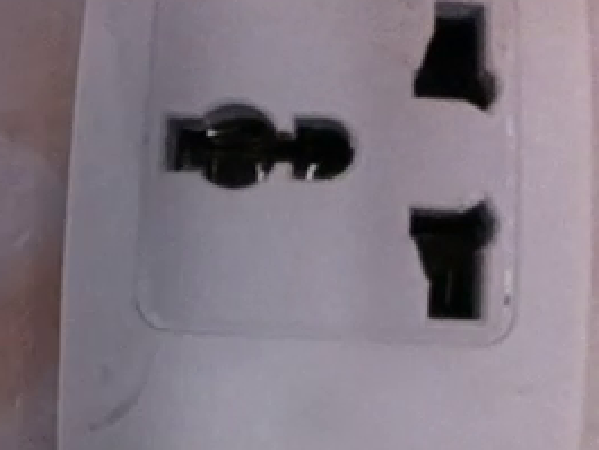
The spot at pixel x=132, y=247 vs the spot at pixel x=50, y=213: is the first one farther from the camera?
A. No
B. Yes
A
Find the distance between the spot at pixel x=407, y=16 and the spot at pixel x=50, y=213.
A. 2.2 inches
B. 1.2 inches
A
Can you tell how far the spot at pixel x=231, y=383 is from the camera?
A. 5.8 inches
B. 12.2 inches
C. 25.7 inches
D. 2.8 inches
D
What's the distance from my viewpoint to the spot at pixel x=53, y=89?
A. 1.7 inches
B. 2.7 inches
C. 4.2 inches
C
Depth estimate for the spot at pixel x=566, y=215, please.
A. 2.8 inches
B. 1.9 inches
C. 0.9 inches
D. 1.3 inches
A
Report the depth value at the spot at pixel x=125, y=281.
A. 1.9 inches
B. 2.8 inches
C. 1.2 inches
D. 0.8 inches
B
